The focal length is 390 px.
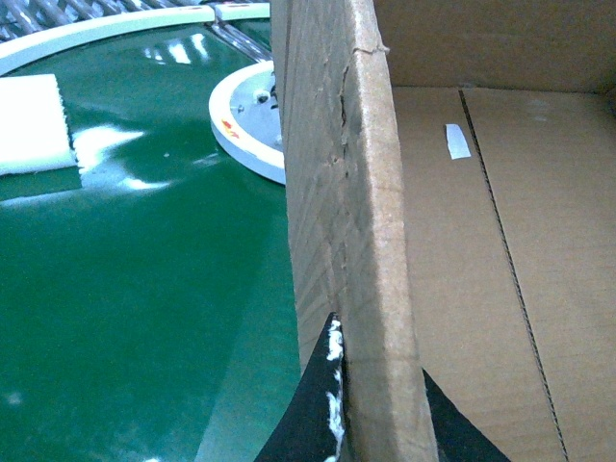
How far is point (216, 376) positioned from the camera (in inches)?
16.07

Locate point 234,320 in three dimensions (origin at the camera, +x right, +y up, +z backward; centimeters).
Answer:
(-9.8, -9.5, -46.0)

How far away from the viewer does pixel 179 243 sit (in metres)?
0.544

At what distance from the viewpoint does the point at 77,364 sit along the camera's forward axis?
408 mm

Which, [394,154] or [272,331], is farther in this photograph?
[272,331]

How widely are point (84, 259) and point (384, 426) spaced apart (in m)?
0.547

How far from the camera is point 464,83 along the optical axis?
0.327 m

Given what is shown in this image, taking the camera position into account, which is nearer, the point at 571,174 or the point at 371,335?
the point at 371,335

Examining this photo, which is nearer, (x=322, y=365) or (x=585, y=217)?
(x=322, y=365)

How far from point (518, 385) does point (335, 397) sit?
22.1 cm

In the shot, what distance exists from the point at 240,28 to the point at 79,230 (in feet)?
2.812

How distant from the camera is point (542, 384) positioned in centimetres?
24.5

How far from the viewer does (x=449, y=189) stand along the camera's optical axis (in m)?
0.294

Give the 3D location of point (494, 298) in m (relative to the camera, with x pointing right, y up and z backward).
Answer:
(0.120, -0.040, -0.264)

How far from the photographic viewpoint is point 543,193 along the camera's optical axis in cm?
30.4

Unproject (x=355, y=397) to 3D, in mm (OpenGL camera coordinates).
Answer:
(7, -31, -75)

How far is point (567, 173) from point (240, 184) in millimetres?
470

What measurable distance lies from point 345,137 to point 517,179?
27.1 cm

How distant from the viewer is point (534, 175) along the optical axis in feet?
1.016

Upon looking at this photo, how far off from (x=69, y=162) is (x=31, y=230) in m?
0.151

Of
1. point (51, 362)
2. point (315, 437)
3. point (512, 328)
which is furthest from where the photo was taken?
point (51, 362)

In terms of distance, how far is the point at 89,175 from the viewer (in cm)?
62.7

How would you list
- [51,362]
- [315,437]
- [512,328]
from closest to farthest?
[315,437] → [512,328] → [51,362]
